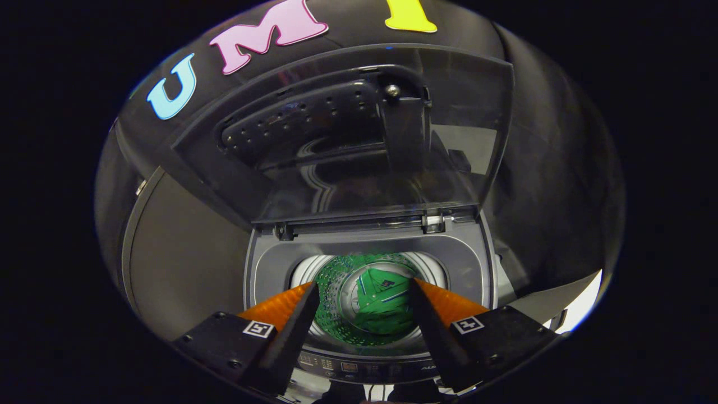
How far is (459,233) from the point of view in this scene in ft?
0.787

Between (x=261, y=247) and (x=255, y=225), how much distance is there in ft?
0.161

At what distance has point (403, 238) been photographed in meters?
0.247

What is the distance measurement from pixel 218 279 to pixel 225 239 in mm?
90

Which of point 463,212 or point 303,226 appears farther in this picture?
point 303,226

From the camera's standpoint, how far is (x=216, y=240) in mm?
251

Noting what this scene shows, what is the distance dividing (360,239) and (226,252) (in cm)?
26.0

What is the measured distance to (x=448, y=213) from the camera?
0.248 metres

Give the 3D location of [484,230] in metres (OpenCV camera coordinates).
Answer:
(0.183, 0.035, 0.232)

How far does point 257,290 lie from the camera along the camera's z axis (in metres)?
0.253

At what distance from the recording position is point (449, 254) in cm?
24.9

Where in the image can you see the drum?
(337,292)

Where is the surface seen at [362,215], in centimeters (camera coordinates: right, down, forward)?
(-0.1, 0.8, 25.3)

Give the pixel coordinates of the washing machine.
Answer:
[367, 264]

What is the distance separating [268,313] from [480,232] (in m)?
0.283

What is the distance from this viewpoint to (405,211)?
0.248m

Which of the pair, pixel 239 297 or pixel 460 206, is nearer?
pixel 460 206

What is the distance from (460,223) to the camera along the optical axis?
0.814 ft

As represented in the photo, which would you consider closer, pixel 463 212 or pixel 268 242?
pixel 463 212
